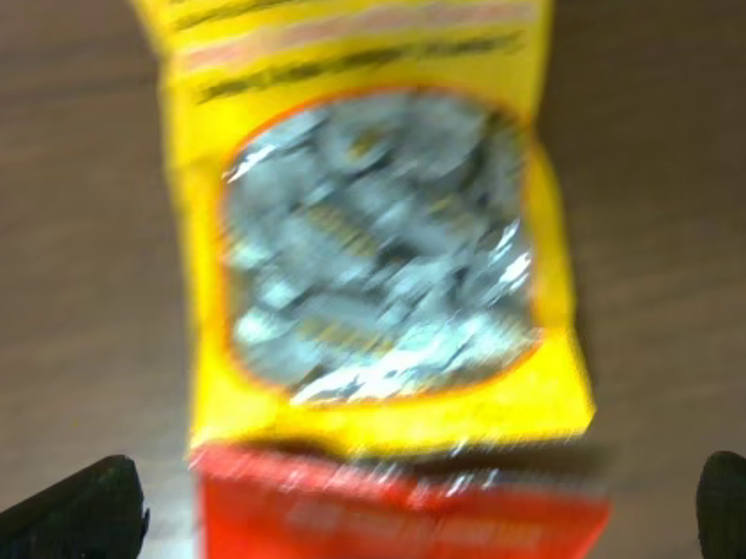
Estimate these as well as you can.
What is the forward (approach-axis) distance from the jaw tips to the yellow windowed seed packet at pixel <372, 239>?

6.0 cm.

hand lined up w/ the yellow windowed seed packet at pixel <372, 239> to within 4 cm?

Yes.

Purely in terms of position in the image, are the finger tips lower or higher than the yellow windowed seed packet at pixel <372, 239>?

Lower.

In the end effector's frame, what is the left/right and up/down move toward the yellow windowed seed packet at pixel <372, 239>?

Left 1.0 cm, up 2.4 cm.

